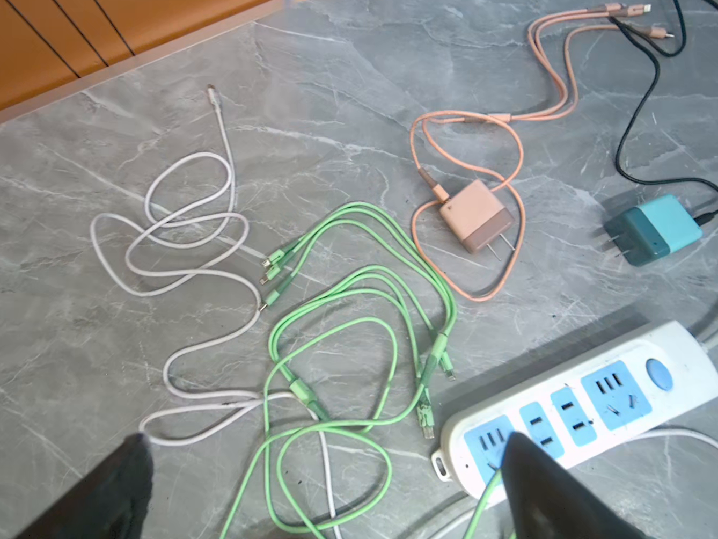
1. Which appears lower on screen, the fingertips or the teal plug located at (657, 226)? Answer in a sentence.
The fingertips are lower in the picture.
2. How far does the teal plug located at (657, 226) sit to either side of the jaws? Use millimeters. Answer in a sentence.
Lining my fingers up with the teal plug located at (657, 226) takes a sideways move of 255 mm to the right.
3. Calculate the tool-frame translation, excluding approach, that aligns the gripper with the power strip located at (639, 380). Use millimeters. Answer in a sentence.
The alignment correction needed for the power strip located at (639, 380) in the gripper's frame is 214 mm to the right and 101 mm down.
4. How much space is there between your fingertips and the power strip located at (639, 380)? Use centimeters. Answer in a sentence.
The power strip located at (639, 380) sits 26.6 cm from the gripper's fingertips.
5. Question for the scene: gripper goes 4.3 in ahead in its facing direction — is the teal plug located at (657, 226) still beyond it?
yep
